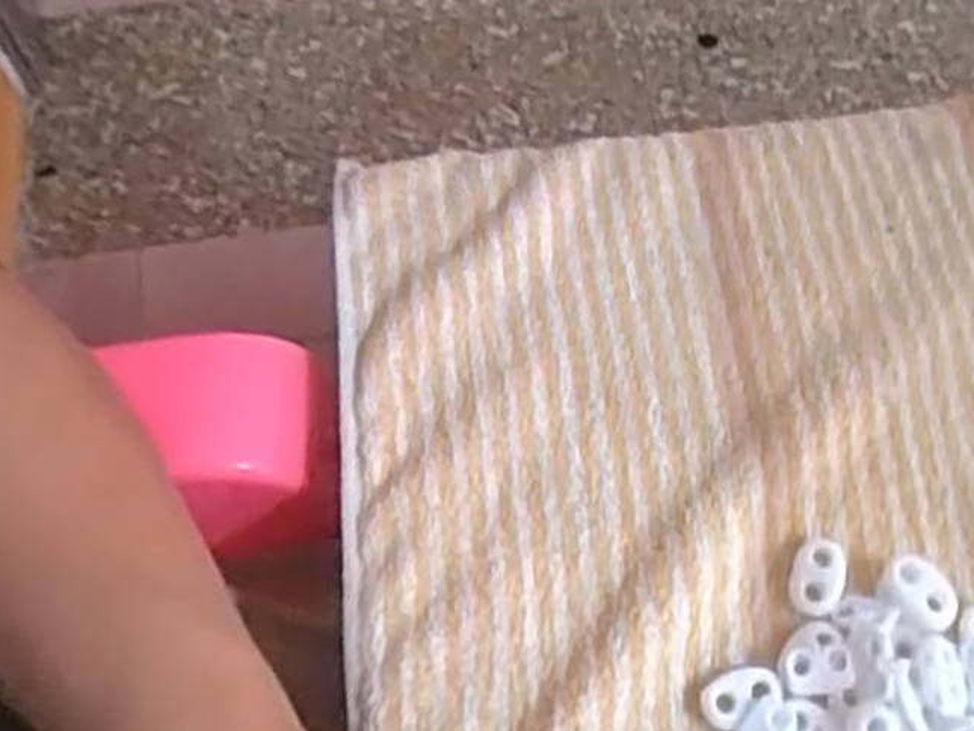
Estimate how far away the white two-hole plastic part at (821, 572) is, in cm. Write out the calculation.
Edge pixels: (817, 537), (817, 618)
Actual span ≈ 2.3 cm
Apparent span = 618 - 537 = 81 px
Focal length ≈ 1190 px
Distance = focal length * actual span / apparent span = 1190 * 2.3 / 81 = 33.8 cm
